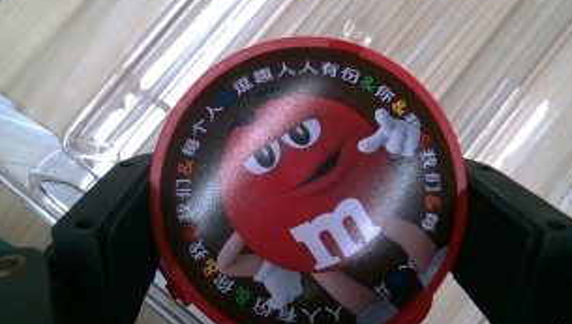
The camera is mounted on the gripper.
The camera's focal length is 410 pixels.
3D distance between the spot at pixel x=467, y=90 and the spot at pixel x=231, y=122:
146 mm.
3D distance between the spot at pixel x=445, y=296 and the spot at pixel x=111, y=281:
157 mm.
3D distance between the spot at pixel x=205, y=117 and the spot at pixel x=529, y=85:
172 mm.
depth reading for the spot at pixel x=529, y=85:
195 mm.
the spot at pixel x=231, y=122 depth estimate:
88 mm.
